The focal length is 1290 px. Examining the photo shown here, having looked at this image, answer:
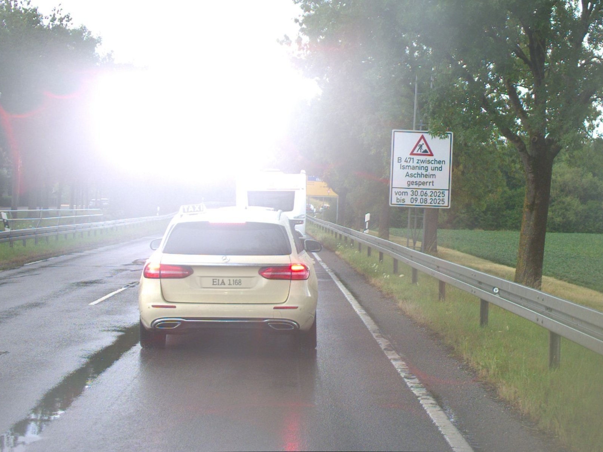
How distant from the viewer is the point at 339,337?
1512 centimetres

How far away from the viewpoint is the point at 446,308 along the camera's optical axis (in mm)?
17668

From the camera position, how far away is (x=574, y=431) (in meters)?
8.40

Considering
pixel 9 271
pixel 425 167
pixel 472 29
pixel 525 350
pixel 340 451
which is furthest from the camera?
pixel 425 167

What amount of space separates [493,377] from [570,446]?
125 inches

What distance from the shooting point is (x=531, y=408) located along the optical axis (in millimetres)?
9490

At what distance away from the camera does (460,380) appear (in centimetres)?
1142

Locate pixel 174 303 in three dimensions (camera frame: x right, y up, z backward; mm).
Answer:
(-1228, -743, -12477)

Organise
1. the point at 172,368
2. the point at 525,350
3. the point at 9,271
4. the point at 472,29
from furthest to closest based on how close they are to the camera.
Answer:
the point at 9,271 > the point at 472,29 > the point at 525,350 > the point at 172,368

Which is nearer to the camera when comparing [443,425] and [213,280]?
[443,425]

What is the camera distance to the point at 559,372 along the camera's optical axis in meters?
11.2

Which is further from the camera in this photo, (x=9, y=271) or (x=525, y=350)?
(x=9, y=271)

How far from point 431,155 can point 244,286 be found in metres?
30.4

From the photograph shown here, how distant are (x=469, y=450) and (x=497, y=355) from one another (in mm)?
4247

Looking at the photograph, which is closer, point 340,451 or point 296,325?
point 340,451

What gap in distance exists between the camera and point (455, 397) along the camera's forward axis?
411 inches

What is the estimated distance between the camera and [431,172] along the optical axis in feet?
139

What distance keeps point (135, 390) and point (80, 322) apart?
5987 millimetres

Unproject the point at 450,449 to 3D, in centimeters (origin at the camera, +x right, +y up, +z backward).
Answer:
(94, -139, -809)

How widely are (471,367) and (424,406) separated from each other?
226 cm

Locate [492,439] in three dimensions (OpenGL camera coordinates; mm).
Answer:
(1264, -1402, -8553)

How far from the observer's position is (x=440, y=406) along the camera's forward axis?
990 centimetres

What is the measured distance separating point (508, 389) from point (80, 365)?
4.12 m
